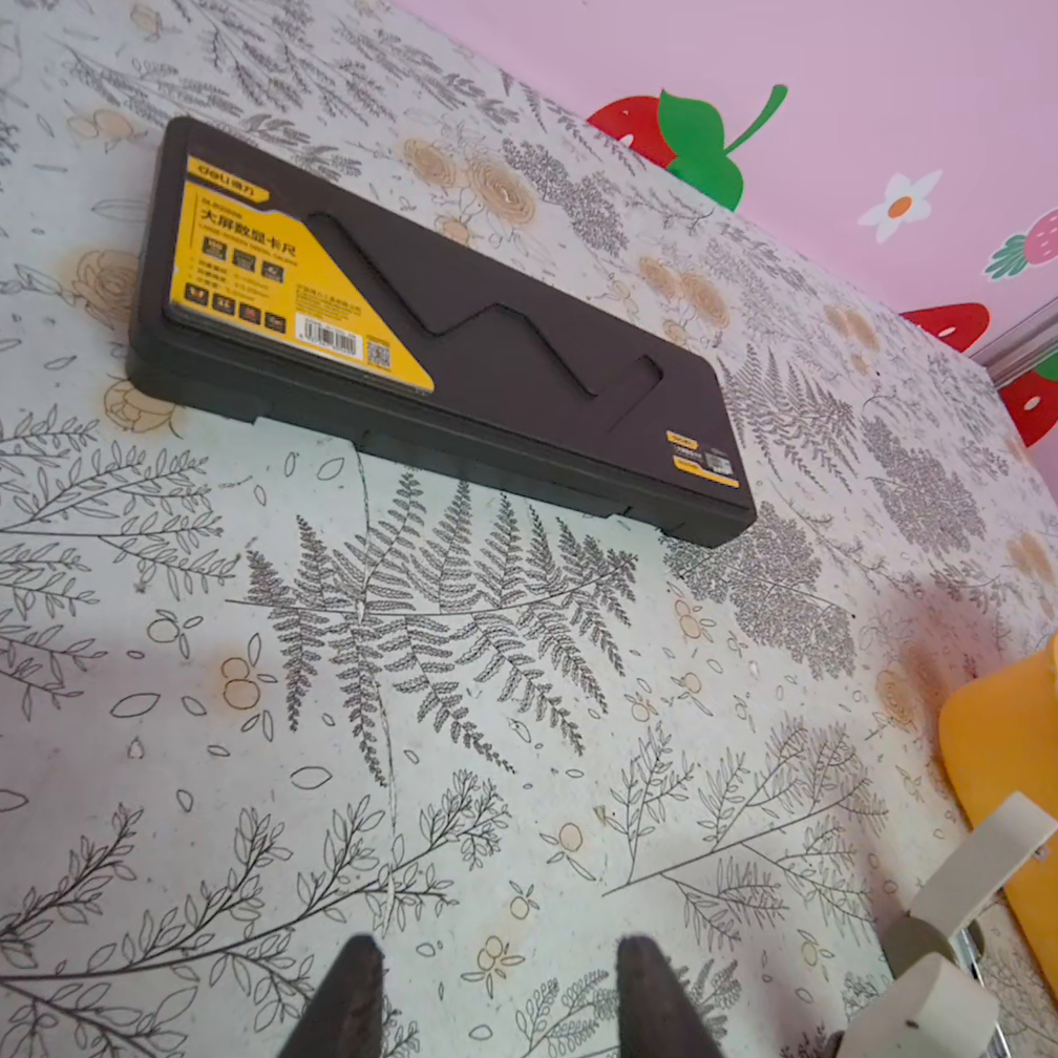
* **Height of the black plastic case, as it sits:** 2.7 cm
